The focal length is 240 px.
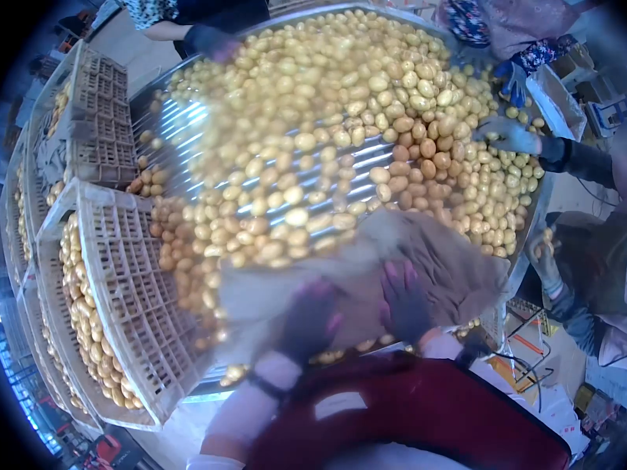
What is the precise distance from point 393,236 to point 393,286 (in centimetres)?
10.4

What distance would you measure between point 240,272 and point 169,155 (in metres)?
0.392

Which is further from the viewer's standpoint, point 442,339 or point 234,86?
point 234,86

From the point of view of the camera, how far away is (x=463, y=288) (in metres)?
0.450

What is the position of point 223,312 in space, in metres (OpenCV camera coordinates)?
(-0.206, 0.174, 0.501)

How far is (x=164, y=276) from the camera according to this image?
55.3cm

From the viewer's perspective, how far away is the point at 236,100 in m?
0.483

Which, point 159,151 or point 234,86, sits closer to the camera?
point 234,86

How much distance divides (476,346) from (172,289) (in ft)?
2.331

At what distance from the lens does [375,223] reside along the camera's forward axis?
0.479m

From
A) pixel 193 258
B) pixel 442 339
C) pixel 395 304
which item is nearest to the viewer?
pixel 442 339

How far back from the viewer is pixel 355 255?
18.72 inches

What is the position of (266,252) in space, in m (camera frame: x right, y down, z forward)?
(-0.098, 0.036, 0.495)

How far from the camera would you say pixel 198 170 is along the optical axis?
20.98 inches

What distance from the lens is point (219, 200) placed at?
0.527 m

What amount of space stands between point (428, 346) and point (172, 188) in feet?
2.298

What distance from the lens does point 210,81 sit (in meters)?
0.512

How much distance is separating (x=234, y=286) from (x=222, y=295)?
0.132 feet

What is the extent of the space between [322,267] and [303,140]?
277mm

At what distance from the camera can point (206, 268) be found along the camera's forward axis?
0.521 metres

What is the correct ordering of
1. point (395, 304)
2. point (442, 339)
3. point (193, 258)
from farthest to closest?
point (193, 258) → point (395, 304) → point (442, 339)

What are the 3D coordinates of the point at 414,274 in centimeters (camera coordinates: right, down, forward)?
(20.8, 8.3, 46.4)
